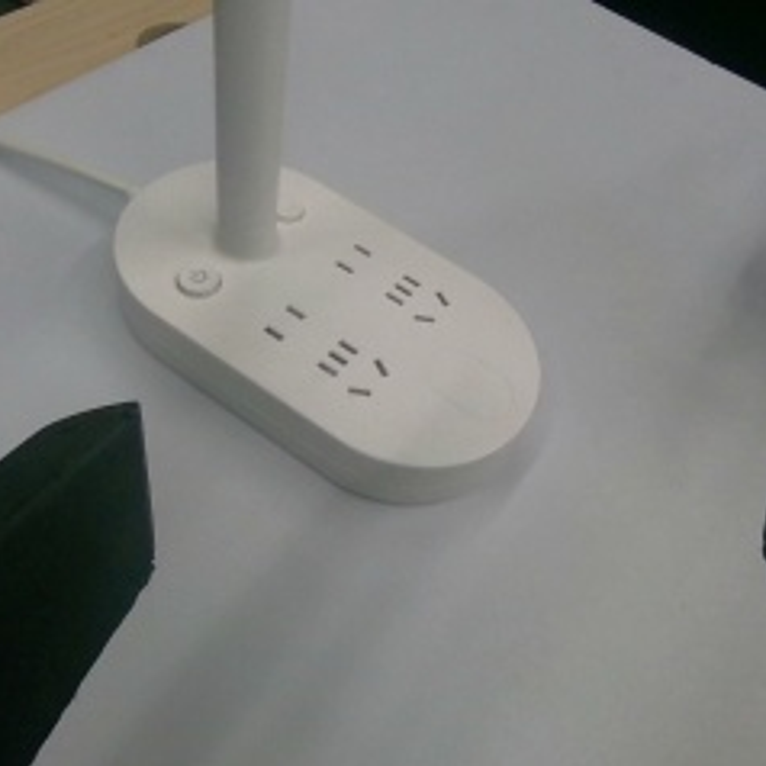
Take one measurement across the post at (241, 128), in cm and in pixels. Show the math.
True span ≈ 2.0 cm
Edge pixels: (217, 128), (281, 128)
Span in the image = 281 − 217 = 64 px
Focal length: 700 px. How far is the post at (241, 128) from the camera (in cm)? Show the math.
Distance = focal length × true span ÷ span in the image = 700 × 2.0 ÷ 64 = 21.9 cm
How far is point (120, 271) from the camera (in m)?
0.258
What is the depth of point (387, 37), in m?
0.431
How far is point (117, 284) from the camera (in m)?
0.266
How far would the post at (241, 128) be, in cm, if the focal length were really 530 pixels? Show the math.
Distance = focal length × true span ÷ span in the image = 530 × 2.0 ÷ 64 = 16.6 cm
